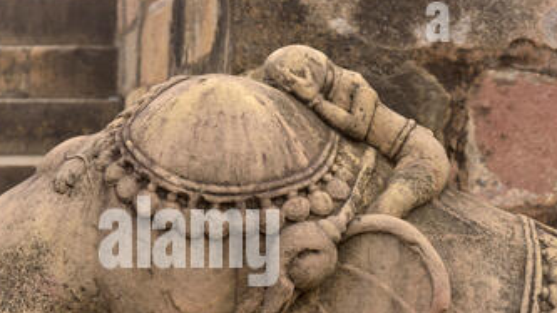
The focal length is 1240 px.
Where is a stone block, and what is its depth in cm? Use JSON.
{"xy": [517, 143], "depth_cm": 333.1}
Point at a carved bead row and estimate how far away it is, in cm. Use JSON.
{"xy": [288, 203], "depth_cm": 259.7}
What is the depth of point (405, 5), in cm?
312.3
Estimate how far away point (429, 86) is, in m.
3.214
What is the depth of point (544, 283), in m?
2.720
